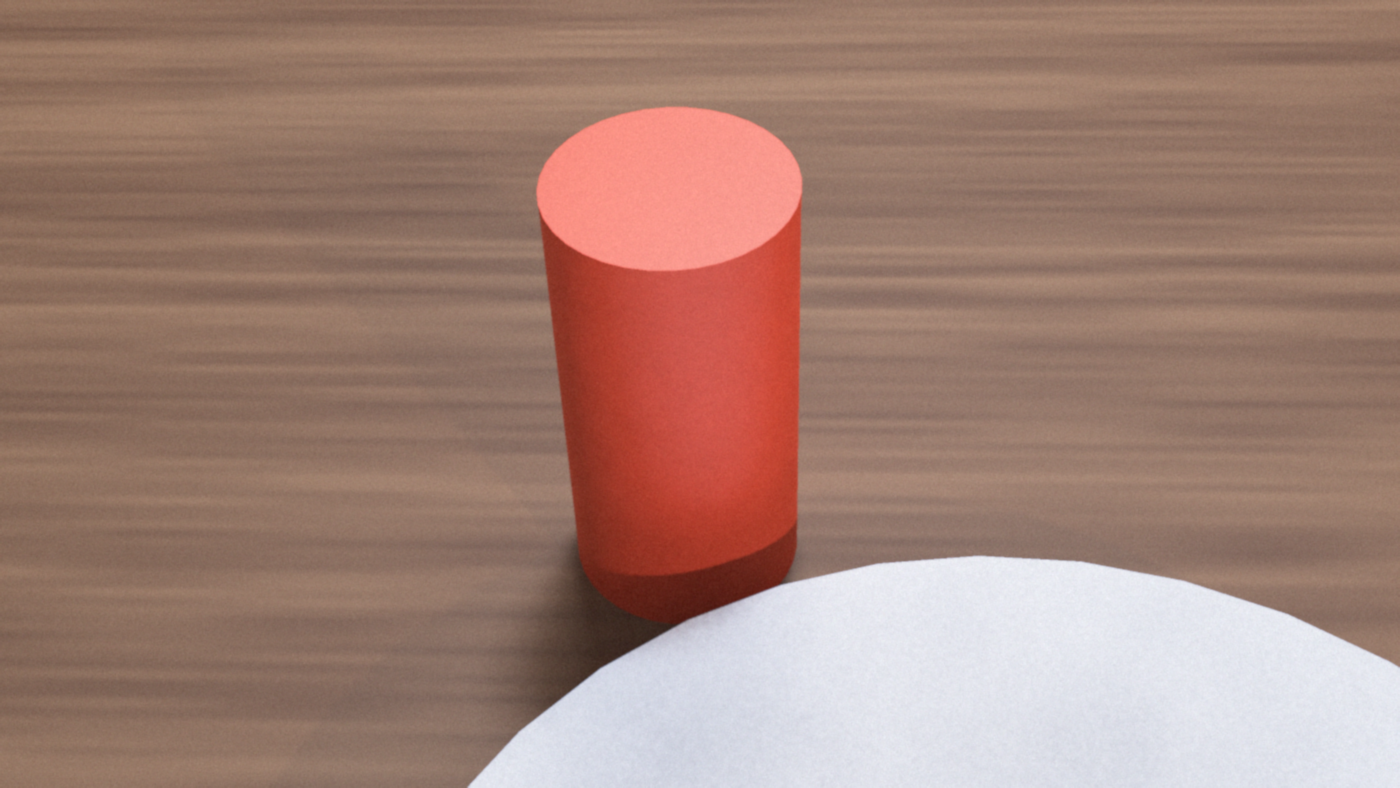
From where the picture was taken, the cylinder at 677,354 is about 21 cm away.
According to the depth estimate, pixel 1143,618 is 23 cm from the camera.
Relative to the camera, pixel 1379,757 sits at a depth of 21 cm.
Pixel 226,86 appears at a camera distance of 35 cm.
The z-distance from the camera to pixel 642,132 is 23 cm.
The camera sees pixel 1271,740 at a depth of 22 cm.
